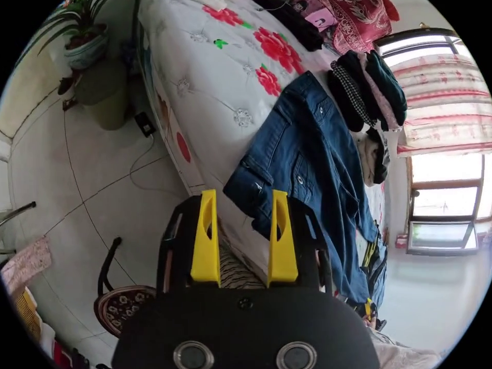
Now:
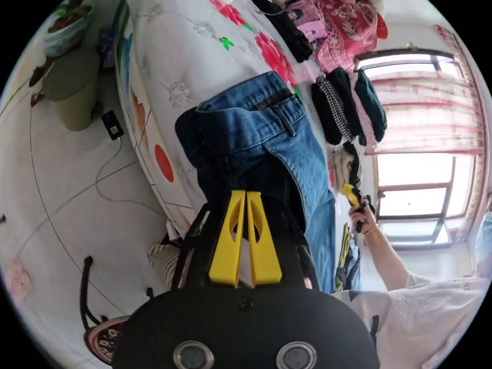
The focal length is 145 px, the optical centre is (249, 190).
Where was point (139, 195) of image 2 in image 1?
[170, 184]
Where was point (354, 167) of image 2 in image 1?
[379, 155]
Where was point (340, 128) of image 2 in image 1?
[359, 112]
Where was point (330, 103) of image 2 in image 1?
[345, 87]
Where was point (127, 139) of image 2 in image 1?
[158, 135]
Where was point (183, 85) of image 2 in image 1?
[185, 81]
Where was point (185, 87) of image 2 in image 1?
[186, 82]
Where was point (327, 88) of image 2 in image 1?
[340, 72]
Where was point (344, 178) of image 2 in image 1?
[369, 167]
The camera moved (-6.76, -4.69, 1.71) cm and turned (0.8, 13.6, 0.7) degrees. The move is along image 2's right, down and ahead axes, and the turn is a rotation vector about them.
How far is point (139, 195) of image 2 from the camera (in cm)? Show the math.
In image 1: (170, 184)
Lens distortion: too large to triangulate
Depth by eye ≈ 70.7 cm
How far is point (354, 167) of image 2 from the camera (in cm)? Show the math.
In image 1: (379, 155)
Lens distortion: too large to triangulate
Depth by eye ≈ 67.0 cm
